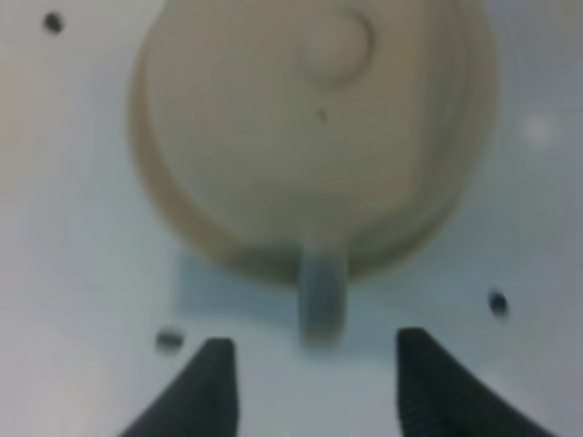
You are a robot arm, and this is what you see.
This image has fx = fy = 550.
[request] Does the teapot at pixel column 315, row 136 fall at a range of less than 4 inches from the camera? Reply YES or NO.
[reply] NO
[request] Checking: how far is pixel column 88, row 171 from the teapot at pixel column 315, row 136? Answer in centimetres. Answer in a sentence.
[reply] Measured in 3D, the distance from pixel column 88, row 171 to the teapot at pixel column 315, row 136 is 7.9 centimetres.
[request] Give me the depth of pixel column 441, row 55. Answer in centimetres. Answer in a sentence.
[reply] The camera is separated from pixel column 441, row 55 by 20.0 centimetres.
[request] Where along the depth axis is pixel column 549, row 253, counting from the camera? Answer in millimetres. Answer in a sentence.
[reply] The z-distance from the camera to pixel column 549, row 253 is 202 millimetres.
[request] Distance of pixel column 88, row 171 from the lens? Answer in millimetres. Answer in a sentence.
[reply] Pixel column 88, row 171 sits 190 millimetres from the camera.
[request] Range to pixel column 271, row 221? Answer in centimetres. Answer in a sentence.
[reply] In this image, the depth of pixel column 271, row 221 is roughly 19.6 centimetres.
